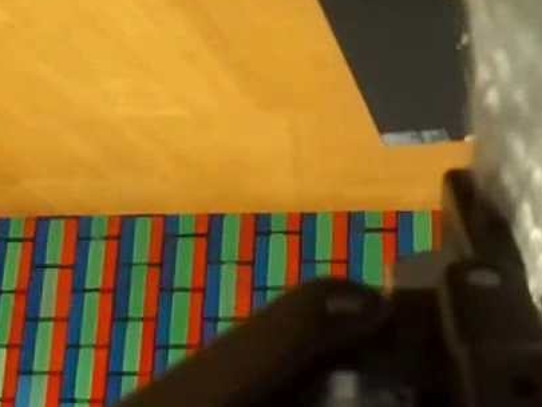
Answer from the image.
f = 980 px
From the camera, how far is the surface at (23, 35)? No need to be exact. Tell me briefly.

Close to 0.33 meters.

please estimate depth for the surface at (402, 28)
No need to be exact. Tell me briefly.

0.18 meters from the camera.

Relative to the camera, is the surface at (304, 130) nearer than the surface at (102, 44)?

no

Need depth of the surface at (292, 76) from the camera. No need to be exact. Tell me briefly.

0.34 meters.

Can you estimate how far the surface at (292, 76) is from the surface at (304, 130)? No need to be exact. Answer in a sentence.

It's about 0.05 meters.

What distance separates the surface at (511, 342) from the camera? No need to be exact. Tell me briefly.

Approximately 0.11 meters.

